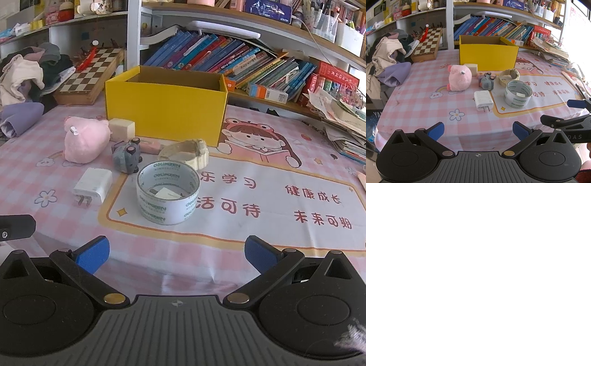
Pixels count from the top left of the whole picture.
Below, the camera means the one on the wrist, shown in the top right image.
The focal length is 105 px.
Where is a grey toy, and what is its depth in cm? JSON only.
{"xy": [487, 83], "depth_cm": 31.4}
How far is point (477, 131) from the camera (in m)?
0.232
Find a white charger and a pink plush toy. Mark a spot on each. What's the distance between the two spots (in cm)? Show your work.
White charger: at (483, 100), depth ≈ 26.9 cm
Pink plush toy: at (459, 77), depth ≈ 28.4 cm
Difference across the image ≈ 9.1 cm
Depth difference = 28.4 − 26.9 = 1.5 cm
Distance = √(difference across the image² + depth difference²) = √(9.1² + 1.5²) = 9.2 cm
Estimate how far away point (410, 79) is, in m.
0.366
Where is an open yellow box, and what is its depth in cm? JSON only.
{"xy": [488, 56], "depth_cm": 38.2}
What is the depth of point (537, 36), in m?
0.712
